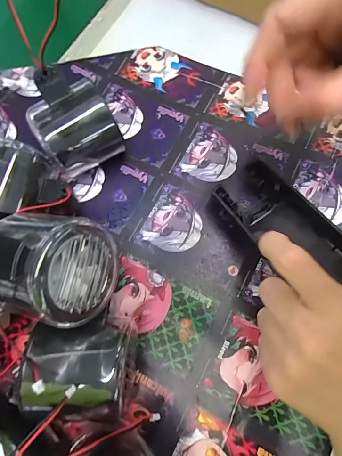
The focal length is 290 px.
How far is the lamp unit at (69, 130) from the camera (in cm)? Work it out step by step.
Endpoints: (37, 69), (93, 167)
Actual size ≈ 8.7 cm
Apparent size = √((93 - 37)² + (167 - 69)²) = 113 px
Distance from the camera = focal length × actual size / apparent size = 290 × 8.7 / 113 = 22.3 cm
